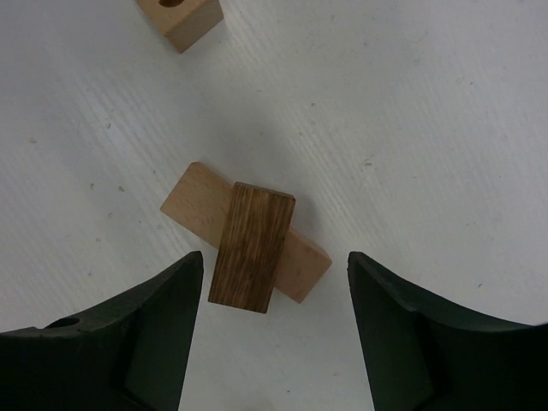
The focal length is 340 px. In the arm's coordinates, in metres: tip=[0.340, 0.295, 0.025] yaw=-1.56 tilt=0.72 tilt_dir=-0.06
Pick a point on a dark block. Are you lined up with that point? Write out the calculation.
Dark block: at (251, 247)
Going straight down, the gripper lands at: (276, 244)
Offset right in the picture: about -0.012 m
Offset up in the picture: about -0.001 m
Picture right, in the arm's axes = (cos(yaw), sin(yaw)) = (cos(-1.56), sin(-1.56)) = (0.011, -1.000)
Picture up, in the arm's axes = (-sin(yaw), cos(yaw)) = (1.000, 0.011)
Move = offset right * picture right + offset up * picture up = -0.012 * (0.011, -1.000) + (-0.001) * (1.000, 0.011) = (-0.001, 0.012) m
Target = tip + move = (0.340, 0.295) + (-0.001, 0.012) = (0.339, 0.307) m
Length of the move = sqrt((-0.001)^2 + 0.012^2) = 0.012 m
Lined up (within 0.02 m)? 0.012 < 0.02, so yes
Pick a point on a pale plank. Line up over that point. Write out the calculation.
Pale plank: at (193, 201)
Going straight down, the gripper lands at: (276, 244)
Offset right in the picture: about -0.042 m
Offset up in the picture: about 0.019 m
Picture right, in the arm's axes = (cos(yaw), sin(yaw)) = (cos(-1.56), sin(-1.56)) = (0.011, -1.000)
Picture up, in the arm's axes = (-sin(yaw), cos(yaw)) = (1.000, 0.011)
Move = offset right * picture right + offset up * picture up = -0.042 * (0.011, -1.000) + 0.019 * (1.000, 0.011) = (0.019, 0.042) m
Target = tip + move = (0.340, 0.295) + (0.019, 0.042) = (0.359, 0.337) m
Length of the move = sqrt(0.019^2 + 0.042^2) = 0.046 m
Lined up already (within 0.02 m)? 0.046 >= 0.02, so no
